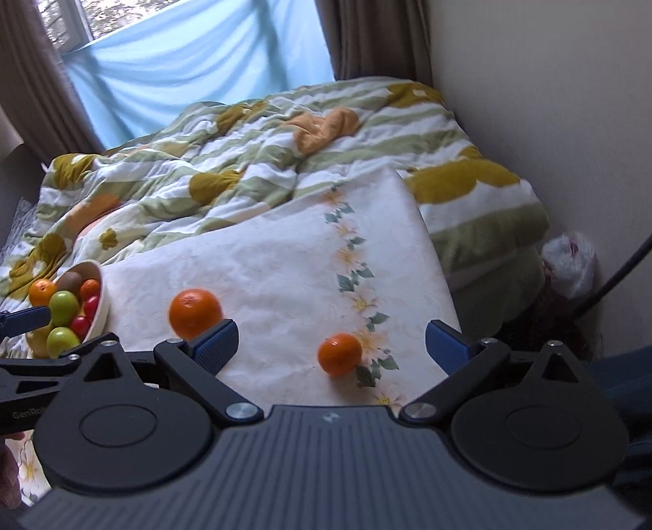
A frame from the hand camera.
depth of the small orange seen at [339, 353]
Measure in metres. Close to 0.227 metres.
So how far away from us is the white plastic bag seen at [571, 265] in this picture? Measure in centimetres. Roughly 51.8 centimetres from the viewpoint.
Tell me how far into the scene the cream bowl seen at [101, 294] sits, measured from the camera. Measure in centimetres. I'd say 30.9 centimetres.
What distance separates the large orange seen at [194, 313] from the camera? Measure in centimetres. Maybe 26.4 centimetres.
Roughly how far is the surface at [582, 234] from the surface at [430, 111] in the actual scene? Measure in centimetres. My estimate is 54.5 centimetres.
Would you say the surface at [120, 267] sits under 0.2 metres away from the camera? no
